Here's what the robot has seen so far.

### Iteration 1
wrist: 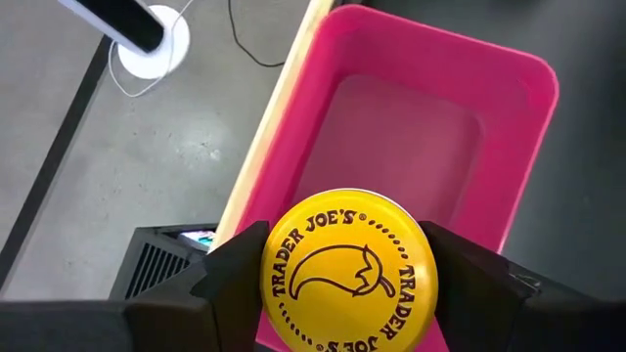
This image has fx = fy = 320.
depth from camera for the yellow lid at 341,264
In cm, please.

The yellow lid at 341,264 sits about 8.0 cm away.


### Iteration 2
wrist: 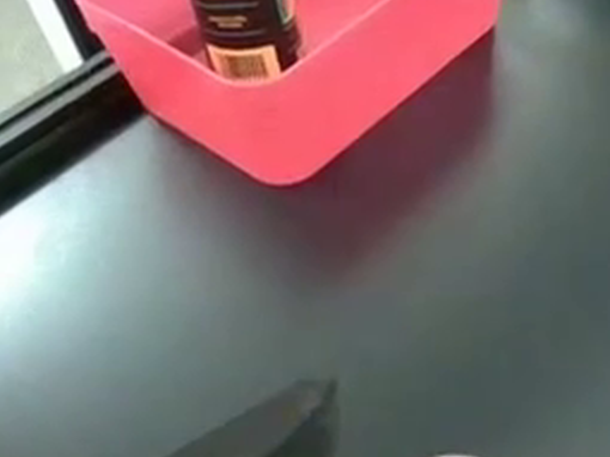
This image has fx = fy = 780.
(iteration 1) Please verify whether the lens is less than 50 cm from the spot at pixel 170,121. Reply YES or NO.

NO.


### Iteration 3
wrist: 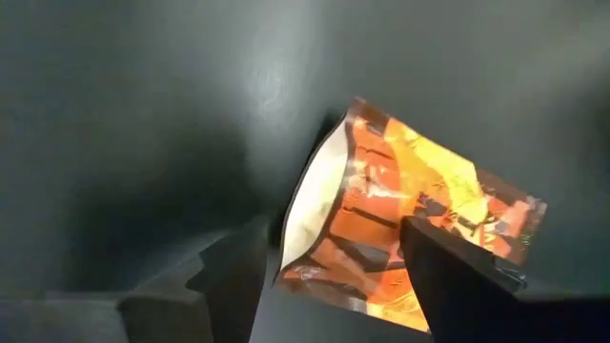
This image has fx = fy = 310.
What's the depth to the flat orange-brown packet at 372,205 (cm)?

I'd estimate 10.4 cm.


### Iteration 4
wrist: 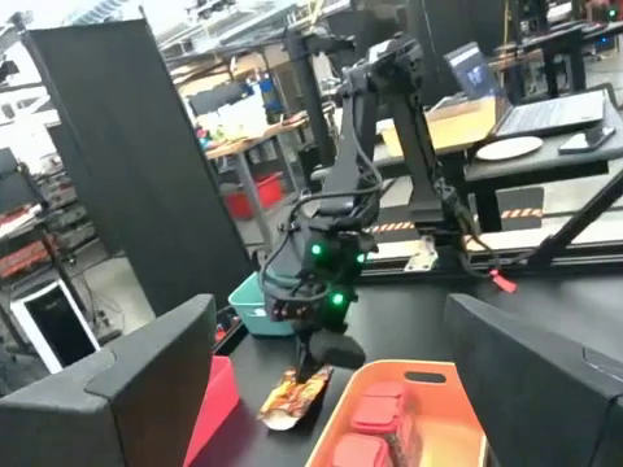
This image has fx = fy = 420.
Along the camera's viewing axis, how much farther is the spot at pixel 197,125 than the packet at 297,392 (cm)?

The gap is 265.4 cm.

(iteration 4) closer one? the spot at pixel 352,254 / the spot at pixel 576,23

The nearer one is the spot at pixel 352,254.

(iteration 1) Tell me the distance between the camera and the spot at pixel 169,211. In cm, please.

Depth: 114.5 cm.

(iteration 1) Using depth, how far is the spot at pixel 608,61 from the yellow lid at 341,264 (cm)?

Just about 25.2 cm.

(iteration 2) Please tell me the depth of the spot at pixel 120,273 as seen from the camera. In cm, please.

The camera is 34.9 cm from the spot at pixel 120,273.

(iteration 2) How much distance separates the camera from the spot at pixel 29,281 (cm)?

It's roughly 35.5 cm from the lens.

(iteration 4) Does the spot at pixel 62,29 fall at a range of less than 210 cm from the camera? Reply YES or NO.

YES.

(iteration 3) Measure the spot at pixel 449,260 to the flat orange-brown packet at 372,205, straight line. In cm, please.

roughly 3.3 cm

